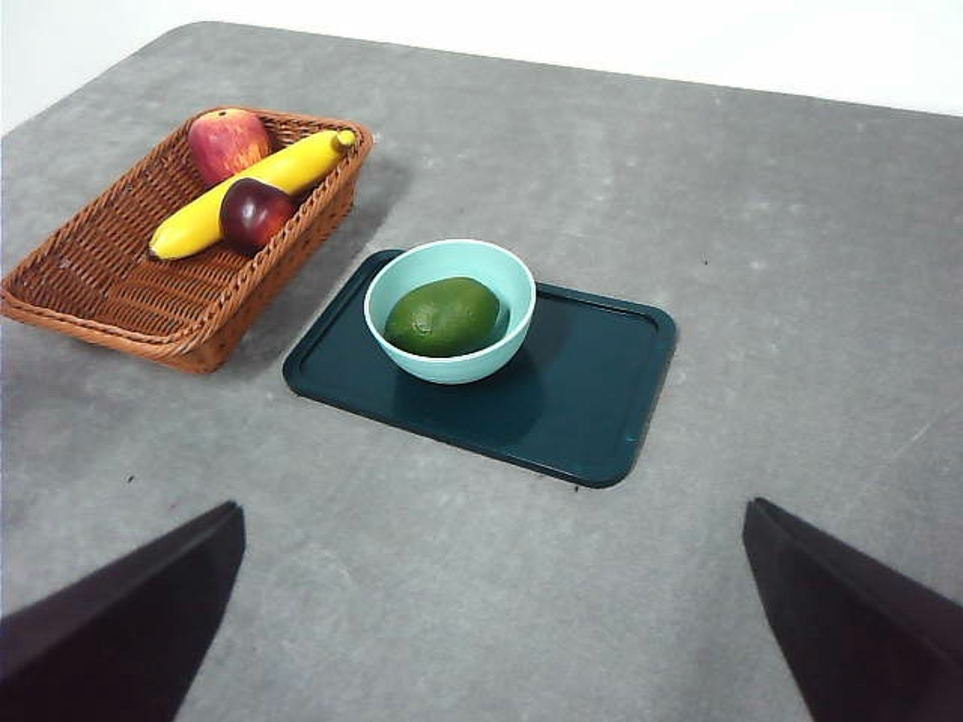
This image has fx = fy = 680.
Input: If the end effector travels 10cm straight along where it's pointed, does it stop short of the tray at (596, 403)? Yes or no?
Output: yes
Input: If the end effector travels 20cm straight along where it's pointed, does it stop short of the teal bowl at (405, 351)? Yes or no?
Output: yes
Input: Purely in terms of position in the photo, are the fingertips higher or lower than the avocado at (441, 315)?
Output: The fingertips are lower in the photo.
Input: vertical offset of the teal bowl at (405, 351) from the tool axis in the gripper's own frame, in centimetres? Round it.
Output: Move 9cm down.
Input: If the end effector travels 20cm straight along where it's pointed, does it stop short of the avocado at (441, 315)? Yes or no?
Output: yes
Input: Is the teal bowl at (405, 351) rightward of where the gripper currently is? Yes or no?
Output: no
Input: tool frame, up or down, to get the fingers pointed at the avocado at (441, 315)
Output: Go down.
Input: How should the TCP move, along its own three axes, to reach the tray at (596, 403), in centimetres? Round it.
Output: It's 7cm right, 13cm down and 32cm forward in the gripper's frame.
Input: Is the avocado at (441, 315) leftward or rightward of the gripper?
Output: That's left.
